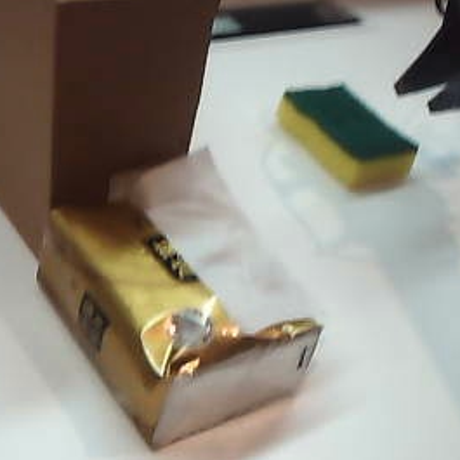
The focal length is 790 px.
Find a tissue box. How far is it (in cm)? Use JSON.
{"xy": [183, 368], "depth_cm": 37.3}
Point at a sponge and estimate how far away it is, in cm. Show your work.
Position in the image: (341, 131)
Edges: (291, 91), (398, 179)
Size in the image = √((398 − 291)² + (179 − 91)²) = 139 px
Physical size ≈ 11.6 cm
Distance = focal length × physical size / size in the image = 790 × 11.6 / 139 = 65.9 cm
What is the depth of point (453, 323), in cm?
53.1
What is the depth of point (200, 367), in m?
0.376
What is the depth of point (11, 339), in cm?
43.5
